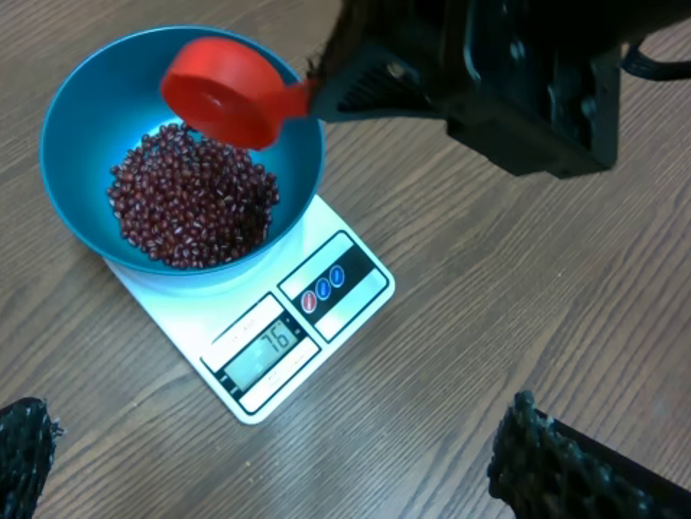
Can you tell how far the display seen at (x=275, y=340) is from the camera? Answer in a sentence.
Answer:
In camera coordinates, the display seen at (x=275, y=340) has a depth of 329 millimeters.
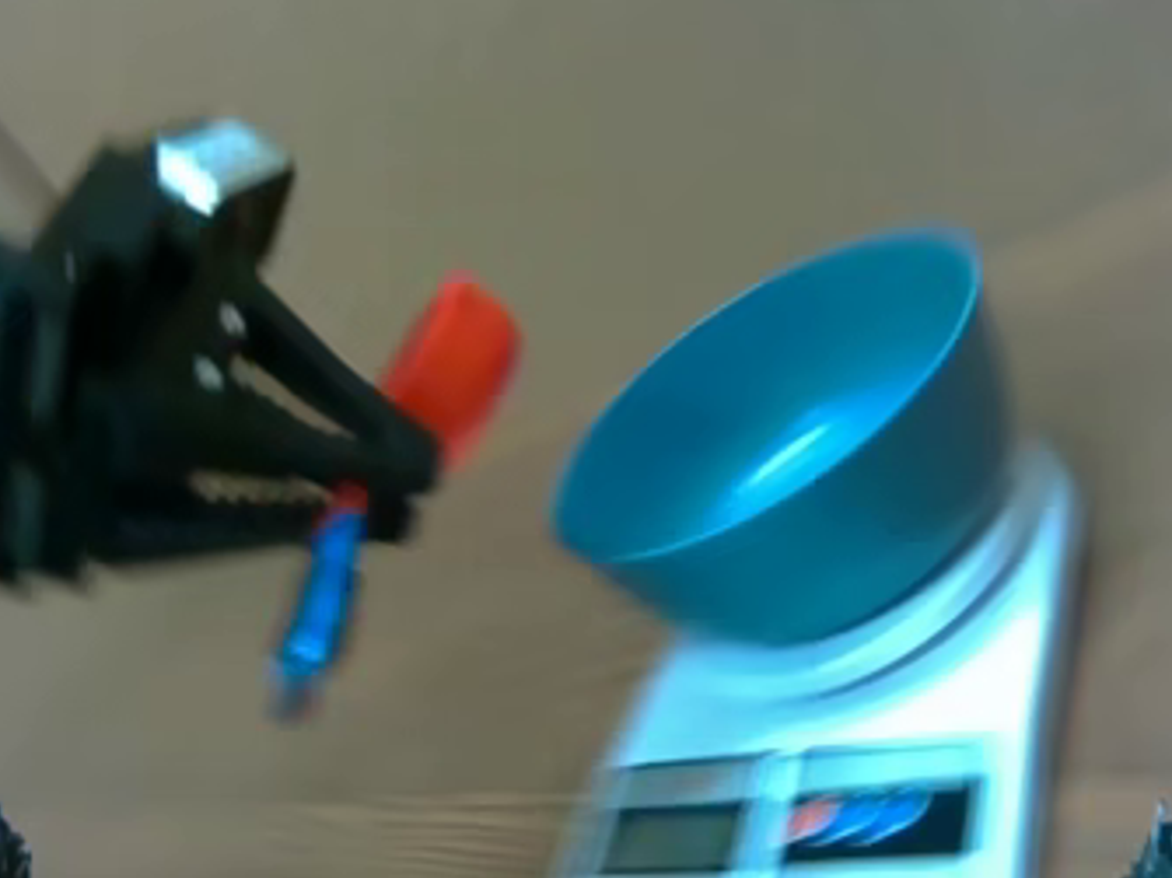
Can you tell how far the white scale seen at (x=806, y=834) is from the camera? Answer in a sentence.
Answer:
In camera coordinates, the white scale seen at (x=806, y=834) has a depth of 328 millimeters.
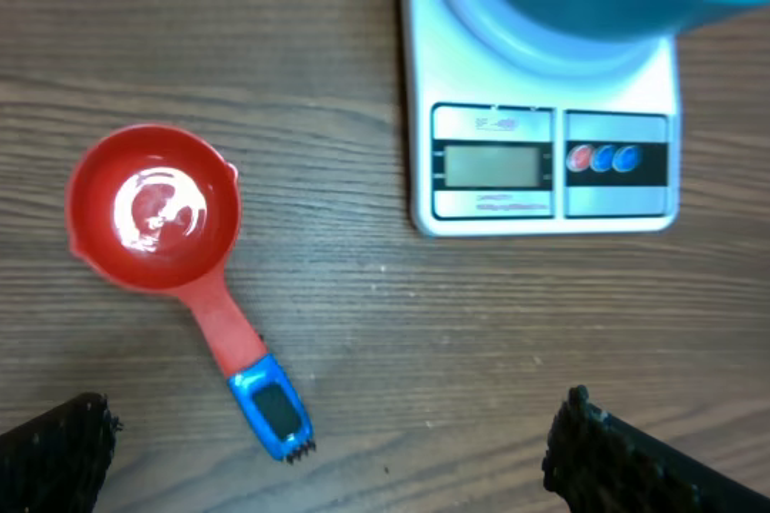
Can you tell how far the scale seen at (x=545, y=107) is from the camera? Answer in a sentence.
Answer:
In camera coordinates, the scale seen at (x=545, y=107) has a depth of 231 millimeters.
